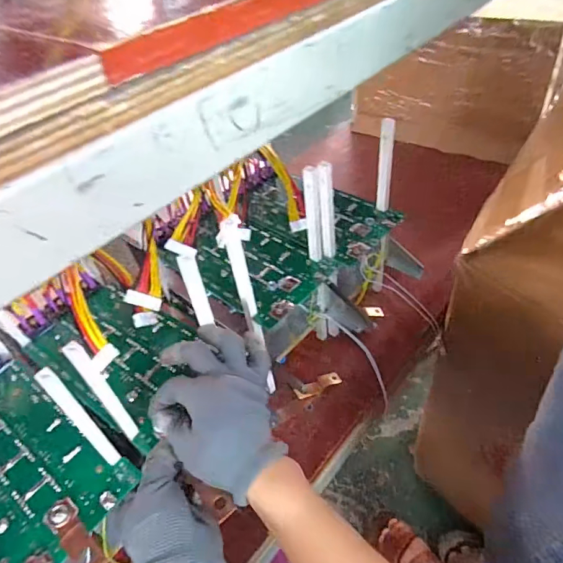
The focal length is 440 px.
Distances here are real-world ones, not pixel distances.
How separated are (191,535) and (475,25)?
1.008m

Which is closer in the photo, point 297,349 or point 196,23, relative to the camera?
point 196,23

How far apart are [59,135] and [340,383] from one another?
1.706 ft

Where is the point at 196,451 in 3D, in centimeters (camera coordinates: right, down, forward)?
(-6.8, 13.6, 34.8)

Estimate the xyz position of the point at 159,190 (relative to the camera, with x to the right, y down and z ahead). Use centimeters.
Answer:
(-5.4, -4.0, 19.3)

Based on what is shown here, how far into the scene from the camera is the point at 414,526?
0.866 m

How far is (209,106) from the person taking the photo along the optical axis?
7.67 inches

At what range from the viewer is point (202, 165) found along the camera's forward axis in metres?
0.206

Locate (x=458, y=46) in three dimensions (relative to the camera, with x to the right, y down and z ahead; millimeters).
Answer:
(375, -499, 926)

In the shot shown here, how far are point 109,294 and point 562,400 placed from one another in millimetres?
489

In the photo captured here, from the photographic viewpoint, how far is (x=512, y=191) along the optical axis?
0.588m

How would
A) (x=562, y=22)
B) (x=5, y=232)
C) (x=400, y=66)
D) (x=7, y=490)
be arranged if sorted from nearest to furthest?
(x=5, y=232)
(x=7, y=490)
(x=562, y=22)
(x=400, y=66)

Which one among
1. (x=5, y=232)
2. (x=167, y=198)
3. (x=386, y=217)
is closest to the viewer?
(x=5, y=232)

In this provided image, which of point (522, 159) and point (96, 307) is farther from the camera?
point (522, 159)

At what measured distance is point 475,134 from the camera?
999 mm

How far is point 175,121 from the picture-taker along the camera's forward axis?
7.24 inches

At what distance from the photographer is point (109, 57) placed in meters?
0.156

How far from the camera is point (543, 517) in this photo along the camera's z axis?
314 millimetres

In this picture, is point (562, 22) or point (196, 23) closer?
point (196, 23)

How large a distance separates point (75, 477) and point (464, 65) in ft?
3.347

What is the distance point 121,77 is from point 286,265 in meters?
0.405

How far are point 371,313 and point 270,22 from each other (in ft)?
1.782

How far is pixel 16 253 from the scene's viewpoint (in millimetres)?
156
